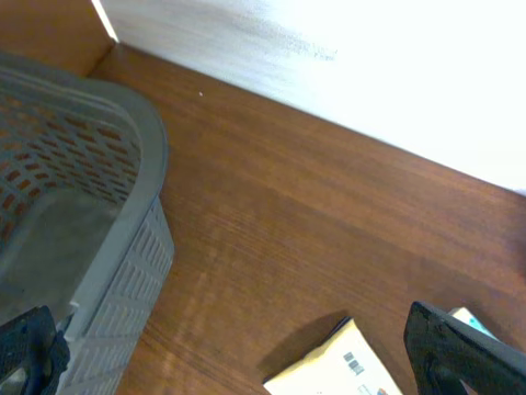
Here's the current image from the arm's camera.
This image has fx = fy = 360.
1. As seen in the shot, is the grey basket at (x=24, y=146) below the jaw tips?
No.
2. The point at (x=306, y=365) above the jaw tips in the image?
No.
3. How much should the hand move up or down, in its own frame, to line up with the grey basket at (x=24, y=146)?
Down by 2.4 in.
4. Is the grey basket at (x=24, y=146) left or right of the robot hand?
Left.
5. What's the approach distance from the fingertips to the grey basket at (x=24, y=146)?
13.7 in.
